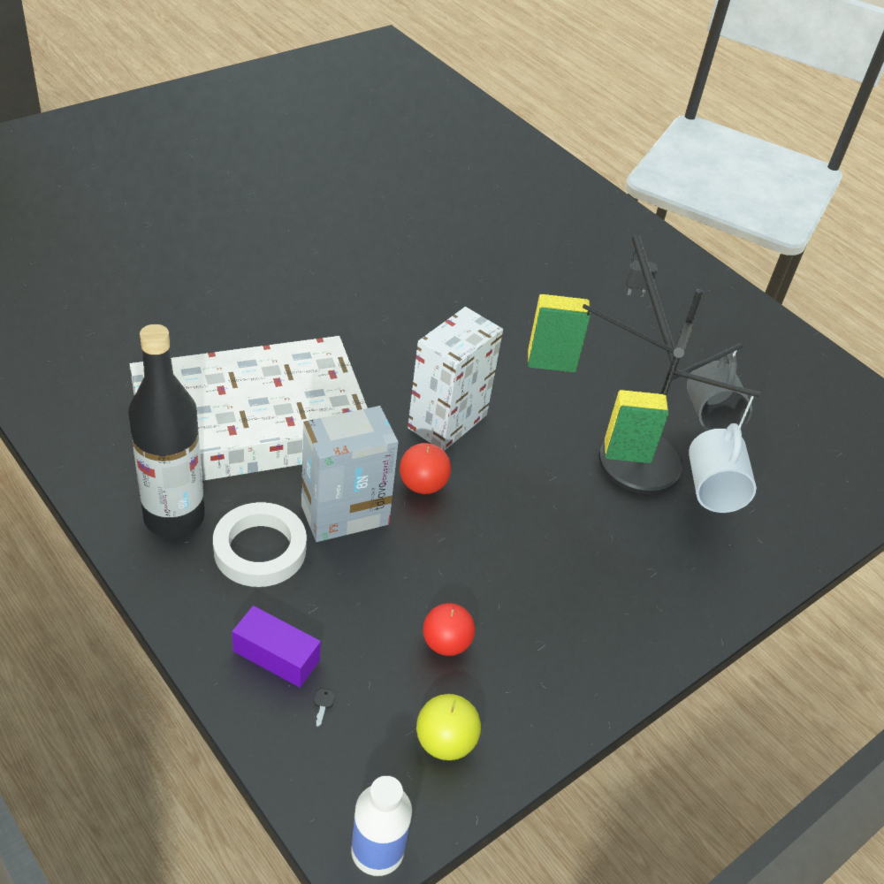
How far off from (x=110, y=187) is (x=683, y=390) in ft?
3.308

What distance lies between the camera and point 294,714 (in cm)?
121.1

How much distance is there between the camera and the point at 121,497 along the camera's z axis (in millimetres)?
1396

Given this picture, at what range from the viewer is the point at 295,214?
6.092 feet

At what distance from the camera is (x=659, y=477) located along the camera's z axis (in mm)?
1501

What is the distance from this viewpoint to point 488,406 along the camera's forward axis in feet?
5.104

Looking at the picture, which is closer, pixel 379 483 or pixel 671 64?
pixel 379 483

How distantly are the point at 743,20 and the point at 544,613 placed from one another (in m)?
1.845

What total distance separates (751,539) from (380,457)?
52.0 centimetres

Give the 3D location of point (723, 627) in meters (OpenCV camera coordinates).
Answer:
(0.348, 0.229, 1.355)

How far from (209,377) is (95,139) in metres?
0.712

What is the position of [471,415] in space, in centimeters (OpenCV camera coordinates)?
(4.1, -3.7, 152.3)

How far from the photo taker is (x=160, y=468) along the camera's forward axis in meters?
1.269

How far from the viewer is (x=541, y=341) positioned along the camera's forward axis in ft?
4.527

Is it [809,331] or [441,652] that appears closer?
[441,652]

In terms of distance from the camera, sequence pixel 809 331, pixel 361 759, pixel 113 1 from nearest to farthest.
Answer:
1. pixel 361 759
2. pixel 809 331
3. pixel 113 1

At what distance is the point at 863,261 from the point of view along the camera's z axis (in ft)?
10.705
